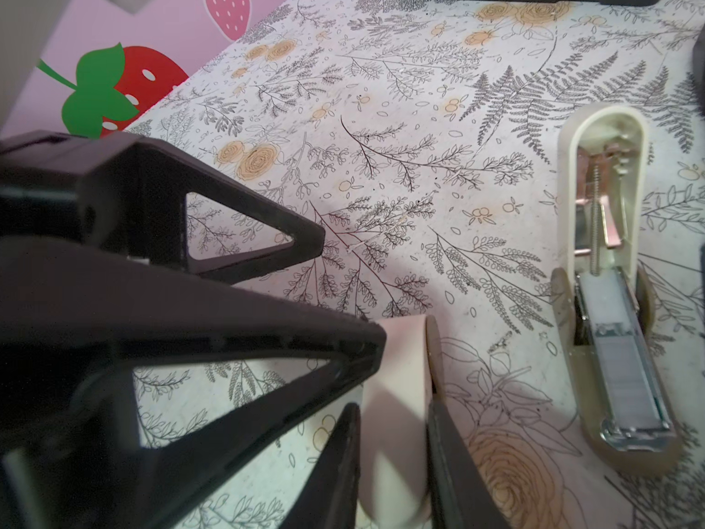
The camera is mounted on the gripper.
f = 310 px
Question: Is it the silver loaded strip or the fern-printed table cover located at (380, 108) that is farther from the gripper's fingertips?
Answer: fern-printed table cover

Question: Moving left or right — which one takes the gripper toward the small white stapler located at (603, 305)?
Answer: right

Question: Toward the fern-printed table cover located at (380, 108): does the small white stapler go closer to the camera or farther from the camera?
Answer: farther

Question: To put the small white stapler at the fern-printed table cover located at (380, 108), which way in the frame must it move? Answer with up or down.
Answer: up

